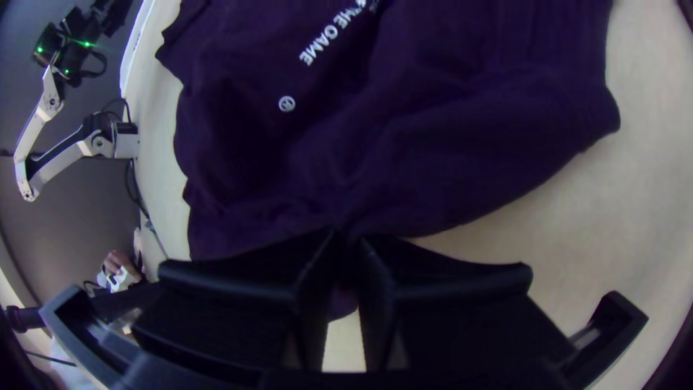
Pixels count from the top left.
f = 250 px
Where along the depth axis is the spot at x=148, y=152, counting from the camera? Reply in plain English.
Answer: Roughly 34.5 centimeters.
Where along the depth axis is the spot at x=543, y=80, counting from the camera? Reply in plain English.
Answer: Roughly 8.9 centimeters.
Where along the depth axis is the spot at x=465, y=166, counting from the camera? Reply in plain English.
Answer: Roughly 10.6 centimeters.
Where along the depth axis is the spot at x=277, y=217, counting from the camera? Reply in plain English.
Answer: Roughly 13.8 centimeters.
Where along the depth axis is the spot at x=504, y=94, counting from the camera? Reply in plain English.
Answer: Roughly 9.6 centimeters.
